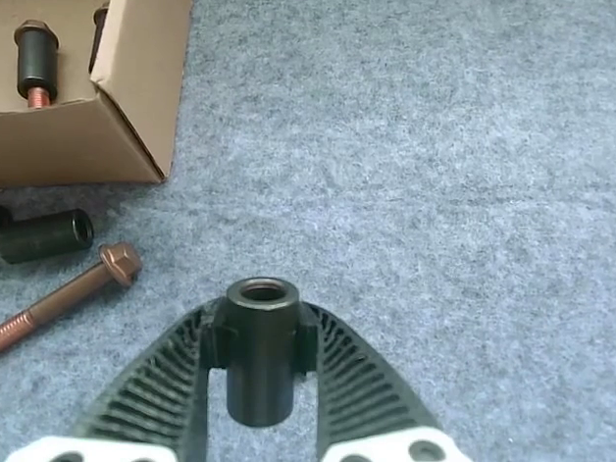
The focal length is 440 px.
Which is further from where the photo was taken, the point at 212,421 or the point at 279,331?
the point at 212,421

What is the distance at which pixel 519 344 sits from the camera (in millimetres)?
176

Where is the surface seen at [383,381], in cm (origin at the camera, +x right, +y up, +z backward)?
(1.5, -3.0, -9.1)

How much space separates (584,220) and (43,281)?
0.236 m

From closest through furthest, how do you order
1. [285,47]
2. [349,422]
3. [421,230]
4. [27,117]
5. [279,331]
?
1. [349,422]
2. [279,331]
3. [27,117]
4. [421,230]
5. [285,47]

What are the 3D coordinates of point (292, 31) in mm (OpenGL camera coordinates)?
(-8, 110, -245)

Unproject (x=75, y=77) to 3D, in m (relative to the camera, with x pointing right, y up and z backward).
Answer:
(-0.125, 0.082, -0.237)

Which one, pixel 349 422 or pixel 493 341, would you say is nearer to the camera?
pixel 349 422

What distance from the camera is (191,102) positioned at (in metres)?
0.229

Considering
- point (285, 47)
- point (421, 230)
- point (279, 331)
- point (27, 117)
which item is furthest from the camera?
point (285, 47)

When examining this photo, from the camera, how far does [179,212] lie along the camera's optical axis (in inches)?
8.07

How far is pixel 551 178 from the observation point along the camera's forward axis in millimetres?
203

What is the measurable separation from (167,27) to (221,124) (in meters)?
0.051

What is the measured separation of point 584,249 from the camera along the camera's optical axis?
18.9cm

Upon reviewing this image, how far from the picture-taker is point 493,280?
7.33 inches

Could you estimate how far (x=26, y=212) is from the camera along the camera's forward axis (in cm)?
20.8

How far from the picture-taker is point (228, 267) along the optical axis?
19.3cm

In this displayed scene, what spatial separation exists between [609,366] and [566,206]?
67 mm

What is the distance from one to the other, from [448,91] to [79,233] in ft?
0.609

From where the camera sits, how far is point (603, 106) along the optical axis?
21.7cm

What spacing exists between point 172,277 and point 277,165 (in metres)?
0.070

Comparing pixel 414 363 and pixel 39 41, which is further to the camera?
pixel 39 41

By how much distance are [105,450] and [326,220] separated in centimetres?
14.1
